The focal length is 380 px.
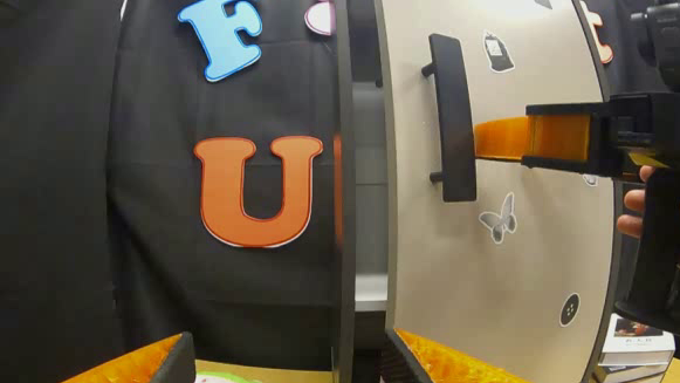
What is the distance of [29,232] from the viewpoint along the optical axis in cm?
58.8

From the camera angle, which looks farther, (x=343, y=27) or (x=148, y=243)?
(x=148, y=243)

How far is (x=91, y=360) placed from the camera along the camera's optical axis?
2.243ft

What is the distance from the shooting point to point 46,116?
0.625 meters

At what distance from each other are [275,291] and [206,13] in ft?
2.811

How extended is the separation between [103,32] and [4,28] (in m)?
0.302

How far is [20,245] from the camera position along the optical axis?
22.21 inches

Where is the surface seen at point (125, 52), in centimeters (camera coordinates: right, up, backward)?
(-57.5, 42.8, -83.0)

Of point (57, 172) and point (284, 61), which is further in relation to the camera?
point (284, 61)

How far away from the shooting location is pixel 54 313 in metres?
0.617

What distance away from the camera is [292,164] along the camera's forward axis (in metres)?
0.825

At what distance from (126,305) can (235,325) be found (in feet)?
0.963

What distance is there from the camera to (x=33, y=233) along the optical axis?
0.595 m

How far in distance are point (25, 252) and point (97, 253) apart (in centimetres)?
19.1

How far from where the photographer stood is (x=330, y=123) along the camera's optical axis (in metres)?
0.856

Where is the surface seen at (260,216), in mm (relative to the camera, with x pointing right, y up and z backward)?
(-176, -64, -820)

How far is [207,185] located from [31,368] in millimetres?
676

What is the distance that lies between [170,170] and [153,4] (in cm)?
58.9

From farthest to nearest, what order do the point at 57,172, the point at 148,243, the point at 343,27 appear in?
the point at 148,243
the point at 57,172
the point at 343,27

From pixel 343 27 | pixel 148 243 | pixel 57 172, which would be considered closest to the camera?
pixel 343 27

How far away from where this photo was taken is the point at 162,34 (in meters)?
0.873

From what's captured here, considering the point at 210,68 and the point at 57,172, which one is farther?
the point at 210,68

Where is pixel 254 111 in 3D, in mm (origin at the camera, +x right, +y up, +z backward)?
(-203, 217, -863)
